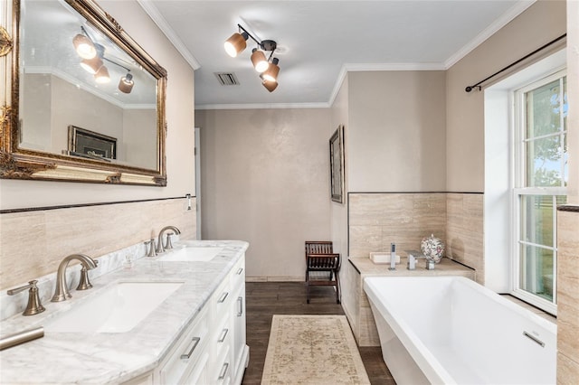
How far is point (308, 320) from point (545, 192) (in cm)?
223

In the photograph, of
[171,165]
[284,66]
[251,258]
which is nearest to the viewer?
[171,165]

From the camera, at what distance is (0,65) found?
0.95 m

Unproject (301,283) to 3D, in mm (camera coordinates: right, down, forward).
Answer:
(169, 1255, 4055)

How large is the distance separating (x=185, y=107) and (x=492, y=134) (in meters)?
2.54

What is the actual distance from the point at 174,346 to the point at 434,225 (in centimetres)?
269

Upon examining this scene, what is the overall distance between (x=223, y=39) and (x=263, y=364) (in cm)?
258

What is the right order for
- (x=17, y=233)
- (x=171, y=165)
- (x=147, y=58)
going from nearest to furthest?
(x=17, y=233), (x=147, y=58), (x=171, y=165)

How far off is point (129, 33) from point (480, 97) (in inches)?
102

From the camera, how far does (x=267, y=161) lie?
415cm

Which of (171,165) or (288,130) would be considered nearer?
(171,165)

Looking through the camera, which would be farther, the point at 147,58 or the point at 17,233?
the point at 147,58

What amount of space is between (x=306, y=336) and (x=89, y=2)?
108 inches

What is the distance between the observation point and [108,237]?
150 cm

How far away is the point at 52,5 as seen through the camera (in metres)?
1.17

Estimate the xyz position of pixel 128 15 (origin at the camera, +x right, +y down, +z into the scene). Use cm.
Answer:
(-95, -104, 172)

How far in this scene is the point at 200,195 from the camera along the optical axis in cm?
414

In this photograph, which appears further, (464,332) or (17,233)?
(464,332)

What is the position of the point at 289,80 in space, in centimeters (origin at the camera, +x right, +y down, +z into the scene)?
(1, -124, 327)

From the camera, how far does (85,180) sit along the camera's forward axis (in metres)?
1.31

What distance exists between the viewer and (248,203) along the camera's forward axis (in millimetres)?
4156

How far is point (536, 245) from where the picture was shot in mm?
2100

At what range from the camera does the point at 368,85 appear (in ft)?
9.52
